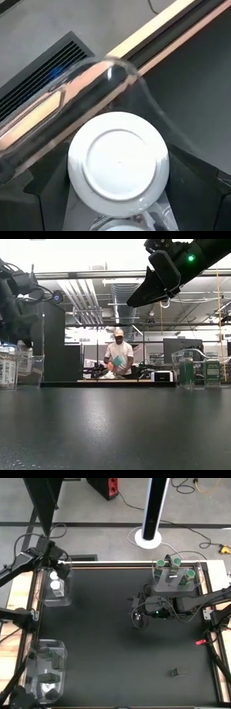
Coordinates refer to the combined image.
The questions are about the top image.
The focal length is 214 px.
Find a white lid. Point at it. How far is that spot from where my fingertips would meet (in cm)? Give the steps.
Where the fingertips would meet: at (116, 151), depth ≈ 11.0 cm
White lid: at (118, 161), depth ≈ 8.8 cm
Ahead = object depth - fingertip depth = 8.8 - 11.0 = -2.2 cm
Right of the fingertips ≈ -0.1 cm
Down from the fingertips ≈ 0.0 cm
Total distance = sqrt(ahead^2 + right^2 + down^2) = sqrt((-2.2)^2 + (-0.1)^2 + 0.0^2) = 2.2 cm
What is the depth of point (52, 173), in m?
0.07
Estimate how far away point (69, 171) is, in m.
0.09
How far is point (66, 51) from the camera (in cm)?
62.7
